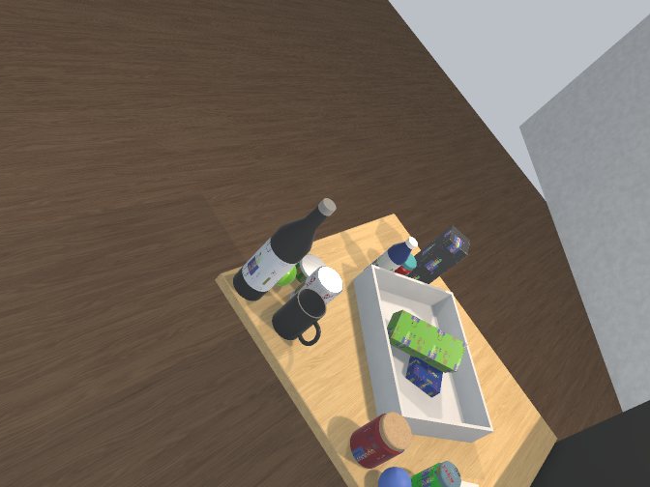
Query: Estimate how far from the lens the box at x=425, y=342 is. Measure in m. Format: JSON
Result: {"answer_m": 1.40}
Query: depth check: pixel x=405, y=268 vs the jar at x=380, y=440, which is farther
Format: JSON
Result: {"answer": "pixel x=405, y=268"}
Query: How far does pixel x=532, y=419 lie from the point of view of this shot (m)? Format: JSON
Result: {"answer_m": 1.66}
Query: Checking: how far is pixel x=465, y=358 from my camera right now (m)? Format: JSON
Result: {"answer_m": 1.52}
